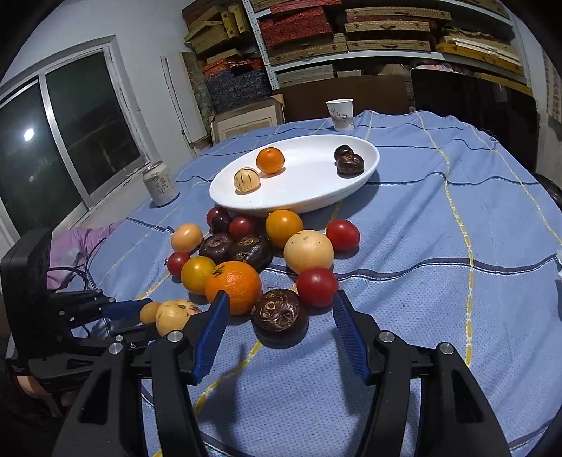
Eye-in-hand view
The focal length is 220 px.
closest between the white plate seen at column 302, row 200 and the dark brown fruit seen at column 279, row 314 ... The dark brown fruit
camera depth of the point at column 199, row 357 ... 7 cm
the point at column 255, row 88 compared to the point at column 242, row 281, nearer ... The point at column 242, row 281
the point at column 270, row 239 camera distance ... 21 cm
